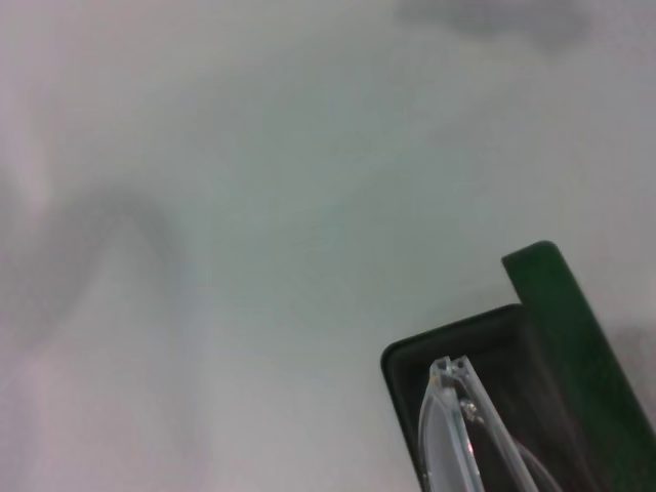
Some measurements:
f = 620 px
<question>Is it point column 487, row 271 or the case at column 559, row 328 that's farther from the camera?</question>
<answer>Point column 487, row 271.</answer>
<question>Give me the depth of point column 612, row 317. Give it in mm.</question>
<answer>246 millimeters.</answer>
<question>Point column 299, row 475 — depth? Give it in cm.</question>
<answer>23.8 centimeters.</answer>
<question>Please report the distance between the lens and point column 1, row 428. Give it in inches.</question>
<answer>10.2 inches.</answer>
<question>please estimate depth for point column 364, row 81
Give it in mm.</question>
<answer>306 millimeters.</answer>
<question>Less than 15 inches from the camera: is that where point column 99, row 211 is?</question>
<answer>Yes.</answer>
